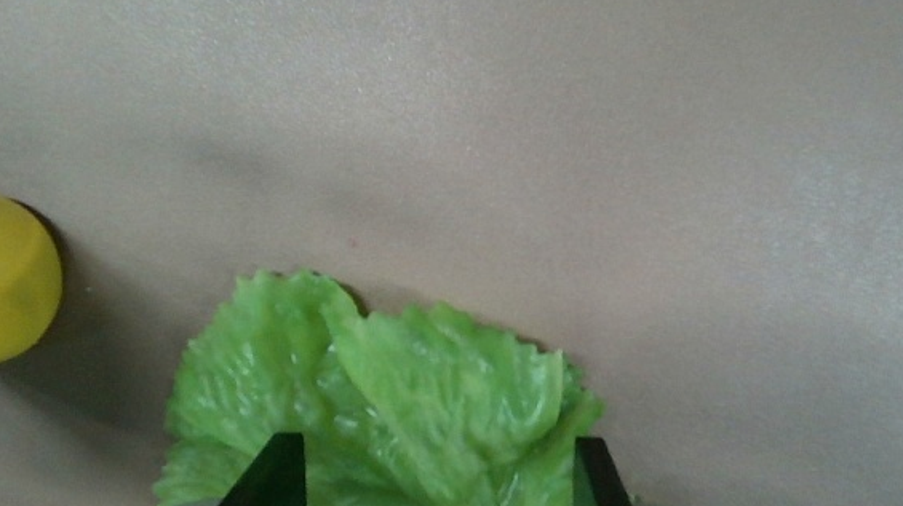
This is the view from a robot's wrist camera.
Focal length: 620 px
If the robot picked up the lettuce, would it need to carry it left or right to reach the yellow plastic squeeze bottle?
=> left
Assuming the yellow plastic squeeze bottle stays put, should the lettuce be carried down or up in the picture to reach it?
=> up
